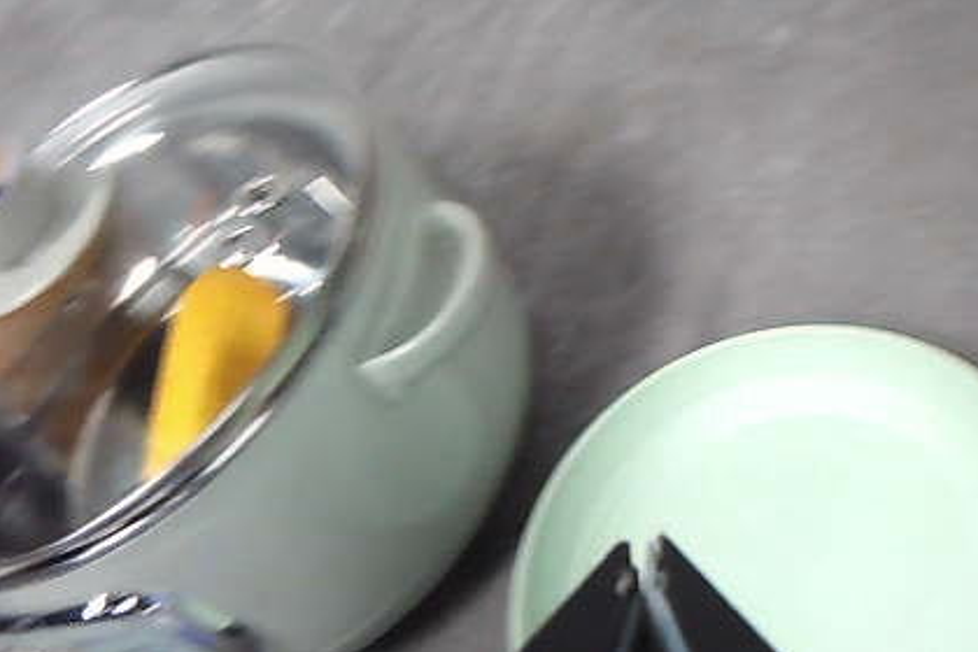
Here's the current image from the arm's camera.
<question>If the hand keeps moving straight where it points, how far until the fingertips are level with the plate at (816, 546)?</question>
<answer>about 8.5 inches</answer>
<question>Which way is the corn at (208, 371) from the gripper, left or right?</question>
<answer>left</answer>
<question>how much further forward from fingertips to the corn at (208, 371)</question>
<answer>about 11.0 inches</answer>
